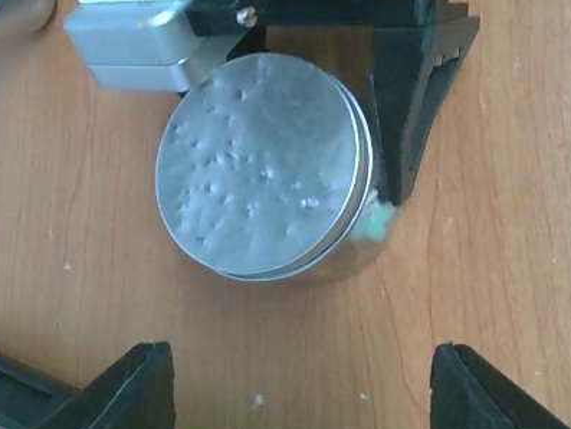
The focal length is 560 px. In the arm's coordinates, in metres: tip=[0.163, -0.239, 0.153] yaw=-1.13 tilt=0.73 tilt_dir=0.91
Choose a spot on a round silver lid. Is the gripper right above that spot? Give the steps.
Round silver lid: at (265, 154)
Spot straight below the gripper: (440, 328)
Gap right in the image: about -0.050 m
Gap up in the image: about 0.063 m
Image right, in the arm's axes = (cos(yaw), sin(yaw)) = (cos(-1.13), sin(-1.13)) = (0.427, -0.904)
Image up, in the arm's axes = (-sin(yaw), cos(yaw)) = (0.904, 0.427)
Move = gap right * image right + gap up * image up = -0.050 * (0.427, -0.904) + 0.063 * (0.904, 0.427) = (0.036, 0.072) m
New position = tip + move = (0.163, -0.239) + (0.036, 0.072) = (0.199, -0.167) m
Length of the move = sqrt(0.036^2 + 0.072^2) = 0.080 m
Lined up (within 0.02 m)? 0.080 >= 0.02, so no
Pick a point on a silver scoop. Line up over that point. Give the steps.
Silver scoop: at (3, 3)
Spot straight below the gripper: (440, 328)
Gap right in the image: about -0.233 m
Gap up in the image: about 0.177 m
Image right, in the arm's axes = (cos(yaw), sin(yaw)) = (cos(-1.13), sin(-1.13)) = (0.427, -0.904)
Image up, in the arm's axes = (-sin(yaw), cos(yaw)) = (0.904, 0.427)
Move = gap right * image right + gap up * image up = -0.233 * (0.427, -0.904) + 0.177 * (0.904, 0.427) = (0.061, 0.286) m
New position = tip + move = (0.163, -0.239) + (0.061, 0.286) = (0.224, 0.047) m
Length of the move = sqrt(0.061^2 + 0.286^2) = 0.292 m
Already lined up (within 0.02 m)? 0.292 >= 0.02, so no
